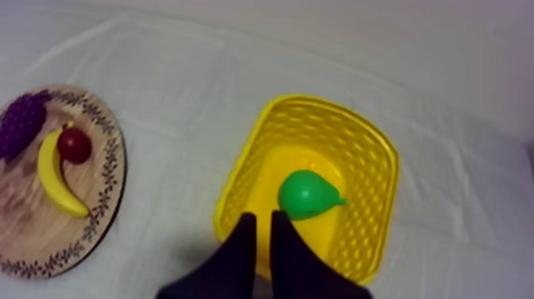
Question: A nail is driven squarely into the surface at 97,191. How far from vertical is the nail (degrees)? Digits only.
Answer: 9

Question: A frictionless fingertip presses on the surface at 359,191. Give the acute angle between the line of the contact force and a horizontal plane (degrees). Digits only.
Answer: 18

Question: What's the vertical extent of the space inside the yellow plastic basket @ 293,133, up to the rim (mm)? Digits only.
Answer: 108

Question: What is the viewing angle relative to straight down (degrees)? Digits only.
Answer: 27

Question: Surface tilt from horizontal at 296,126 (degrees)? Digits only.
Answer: 83

